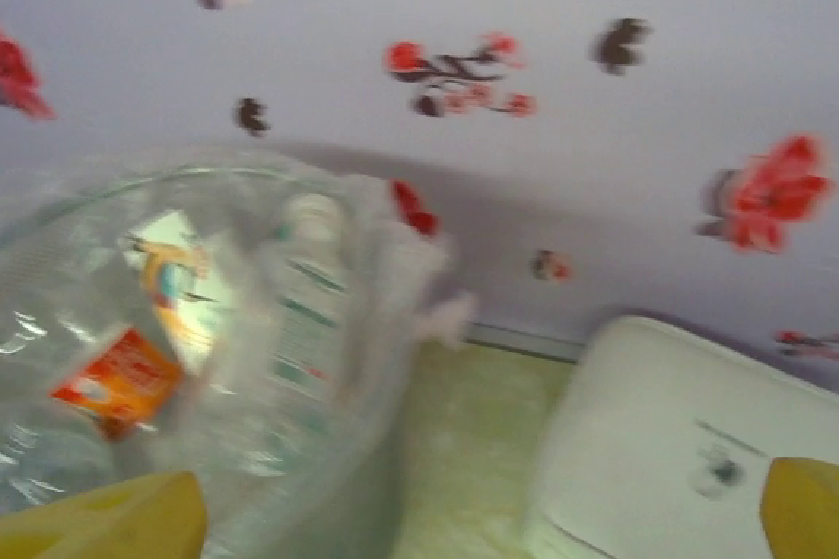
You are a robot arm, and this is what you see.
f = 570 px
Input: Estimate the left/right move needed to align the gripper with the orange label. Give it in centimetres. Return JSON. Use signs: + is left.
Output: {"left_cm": 18.0}
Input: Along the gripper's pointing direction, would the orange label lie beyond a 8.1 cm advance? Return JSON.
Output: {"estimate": true}
